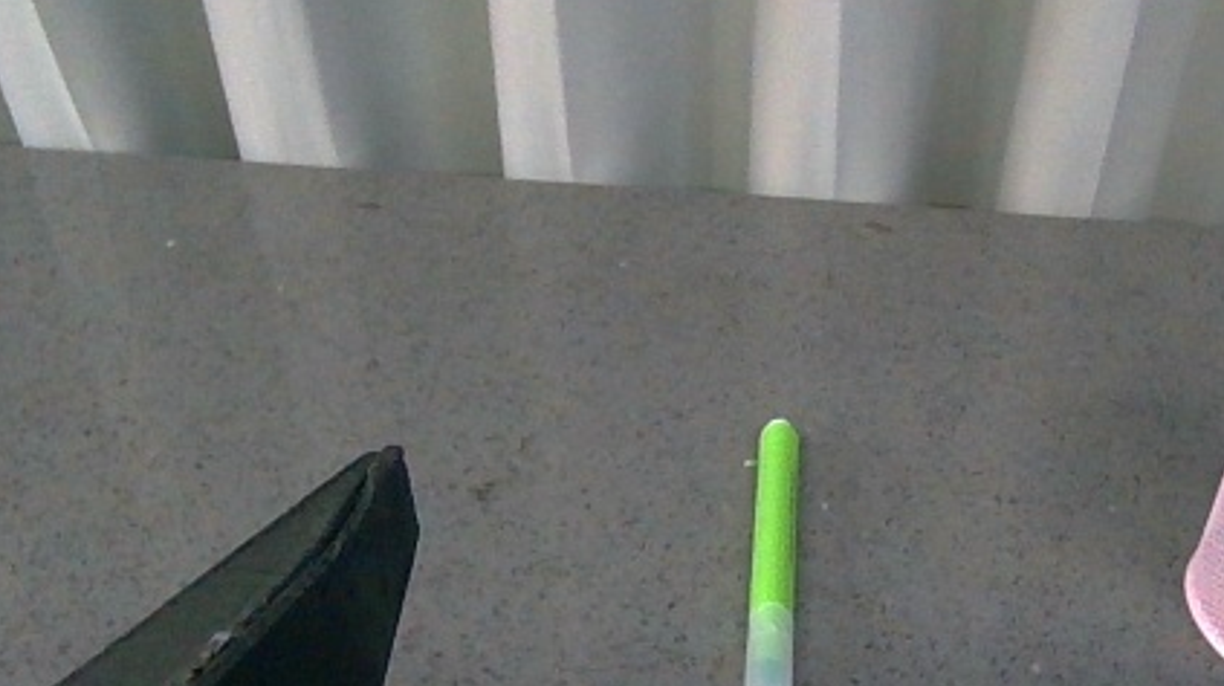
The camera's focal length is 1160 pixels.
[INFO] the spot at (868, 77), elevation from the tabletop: 0.08 m.
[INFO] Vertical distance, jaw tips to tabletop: 0.25 m.
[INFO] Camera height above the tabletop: 0.32 m.
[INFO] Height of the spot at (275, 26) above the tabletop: 0.09 m.
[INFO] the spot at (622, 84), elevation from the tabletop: 0.06 m.
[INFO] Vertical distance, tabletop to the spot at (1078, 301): 0.00 m.
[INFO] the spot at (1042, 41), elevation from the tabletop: 0.10 m.
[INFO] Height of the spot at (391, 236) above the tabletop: 0.00 m.
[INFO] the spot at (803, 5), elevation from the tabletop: 0.12 m.
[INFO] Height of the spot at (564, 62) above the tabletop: 0.08 m.
